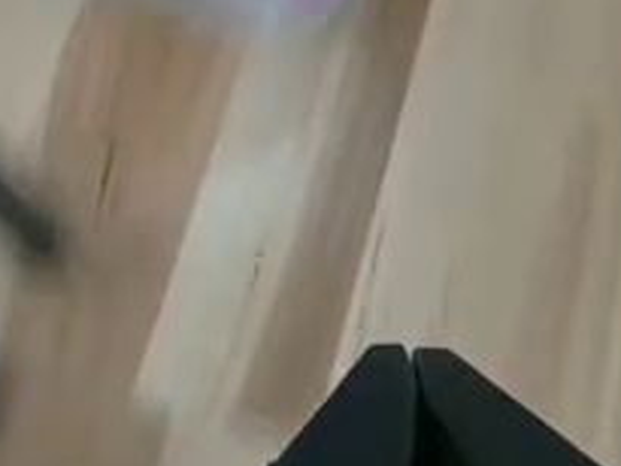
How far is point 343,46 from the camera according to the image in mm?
265

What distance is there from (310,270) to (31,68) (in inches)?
3.36

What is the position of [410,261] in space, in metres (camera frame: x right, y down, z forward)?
(0.026, 0.007, 0.252)

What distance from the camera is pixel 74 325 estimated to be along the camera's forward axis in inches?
9.02

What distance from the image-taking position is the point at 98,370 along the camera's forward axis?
0.227 meters

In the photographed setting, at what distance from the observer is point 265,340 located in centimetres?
23.8

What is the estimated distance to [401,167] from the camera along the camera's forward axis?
258mm

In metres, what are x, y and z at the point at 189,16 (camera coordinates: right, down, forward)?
(-0.031, -0.056, 0.257)

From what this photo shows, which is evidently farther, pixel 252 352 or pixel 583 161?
pixel 583 161

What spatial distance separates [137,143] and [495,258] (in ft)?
0.317

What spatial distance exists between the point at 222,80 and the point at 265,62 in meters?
0.013

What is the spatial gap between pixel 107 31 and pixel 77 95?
1.9 centimetres

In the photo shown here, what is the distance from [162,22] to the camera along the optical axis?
10.03 inches

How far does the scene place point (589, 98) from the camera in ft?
0.909

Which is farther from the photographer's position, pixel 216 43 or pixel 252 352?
pixel 216 43

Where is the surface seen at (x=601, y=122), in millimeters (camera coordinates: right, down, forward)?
(82, -31, 276)

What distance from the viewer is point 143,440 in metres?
0.225

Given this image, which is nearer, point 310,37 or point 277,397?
point 277,397

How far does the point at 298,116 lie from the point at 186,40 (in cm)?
3.5

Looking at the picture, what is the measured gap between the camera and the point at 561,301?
25.8 centimetres

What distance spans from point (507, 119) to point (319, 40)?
0.056 metres
